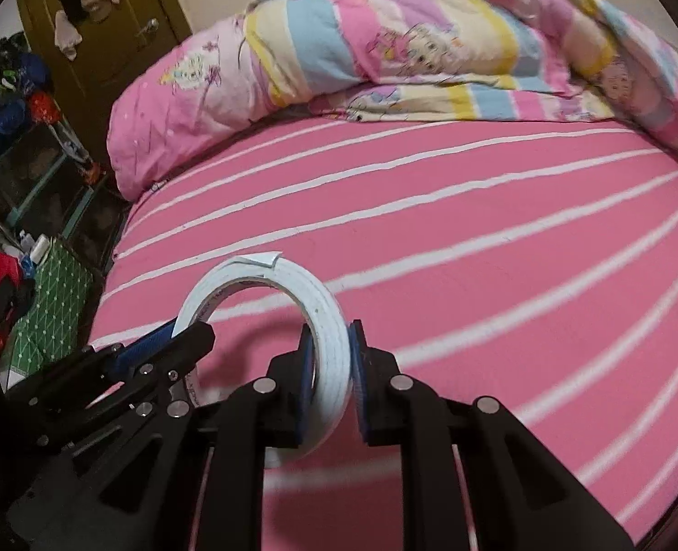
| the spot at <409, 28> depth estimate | 264mm |
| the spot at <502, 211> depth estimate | 215mm |
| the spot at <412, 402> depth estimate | 71mm |
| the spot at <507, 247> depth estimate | 195mm |
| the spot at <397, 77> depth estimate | 311mm |
